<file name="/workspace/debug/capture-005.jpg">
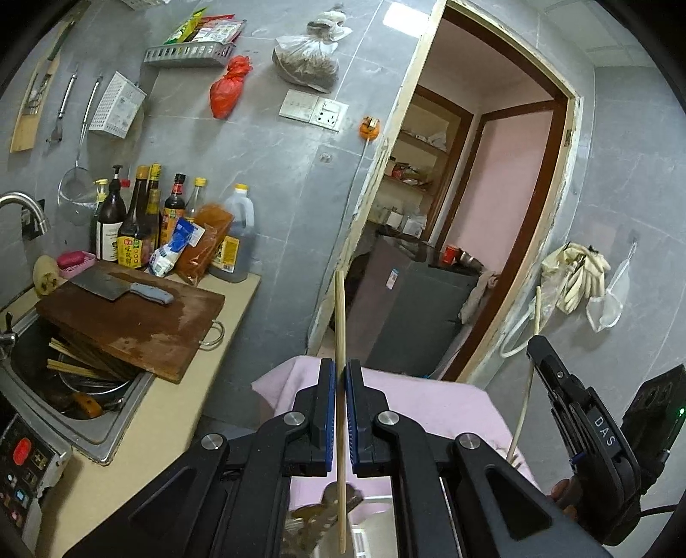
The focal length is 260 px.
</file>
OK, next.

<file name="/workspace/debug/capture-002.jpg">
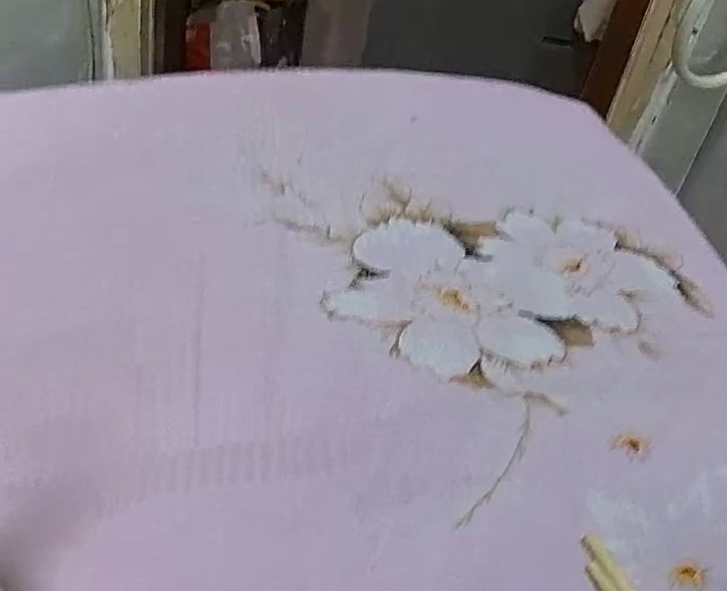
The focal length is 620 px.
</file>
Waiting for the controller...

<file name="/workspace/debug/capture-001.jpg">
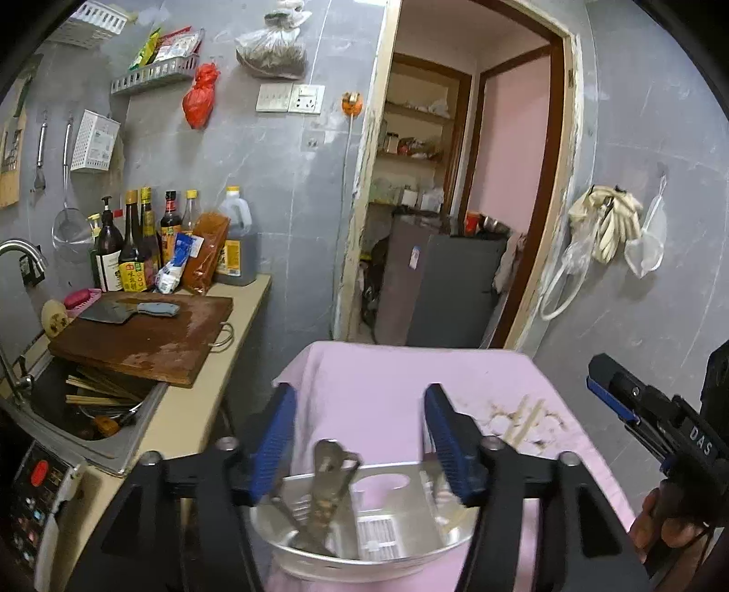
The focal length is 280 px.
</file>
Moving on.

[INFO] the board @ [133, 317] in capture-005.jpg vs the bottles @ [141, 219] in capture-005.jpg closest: the board
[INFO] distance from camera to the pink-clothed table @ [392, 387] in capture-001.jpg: 43.9 centimetres
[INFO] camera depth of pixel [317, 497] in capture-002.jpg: 17.2 centimetres
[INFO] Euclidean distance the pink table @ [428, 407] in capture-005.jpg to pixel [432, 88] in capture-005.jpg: 218.0 centimetres
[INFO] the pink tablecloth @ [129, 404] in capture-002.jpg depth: 19.2 centimetres
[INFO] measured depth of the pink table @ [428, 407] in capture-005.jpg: 48.4 centimetres
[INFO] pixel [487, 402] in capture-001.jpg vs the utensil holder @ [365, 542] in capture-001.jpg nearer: the utensil holder @ [365, 542] in capture-001.jpg
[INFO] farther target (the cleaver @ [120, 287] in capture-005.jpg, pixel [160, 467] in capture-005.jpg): the cleaver @ [120, 287] in capture-005.jpg
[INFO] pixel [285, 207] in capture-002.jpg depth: 29.1 centimetres
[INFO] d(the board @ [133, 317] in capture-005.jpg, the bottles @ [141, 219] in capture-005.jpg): 28.5 centimetres
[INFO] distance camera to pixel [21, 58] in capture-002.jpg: 63.5 centimetres
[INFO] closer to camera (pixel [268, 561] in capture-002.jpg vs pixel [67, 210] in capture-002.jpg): pixel [268, 561] in capture-002.jpg
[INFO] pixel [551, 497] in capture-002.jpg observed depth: 17.7 centimetres
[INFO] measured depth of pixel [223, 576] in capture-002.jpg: 15.0 centimetres
